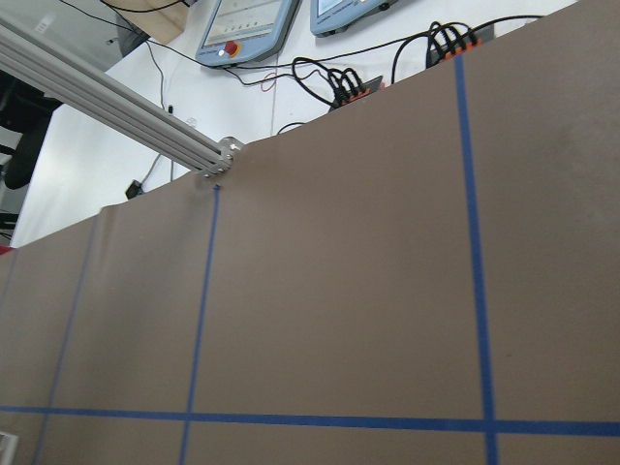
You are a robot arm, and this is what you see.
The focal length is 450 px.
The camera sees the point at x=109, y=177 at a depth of 48.2 in.
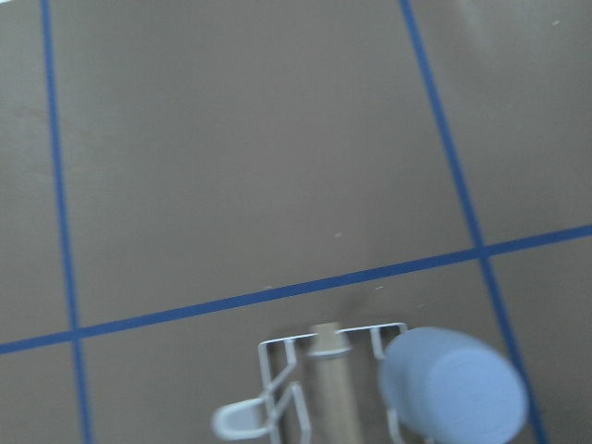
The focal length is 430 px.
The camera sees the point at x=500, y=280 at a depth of 15.9 in.
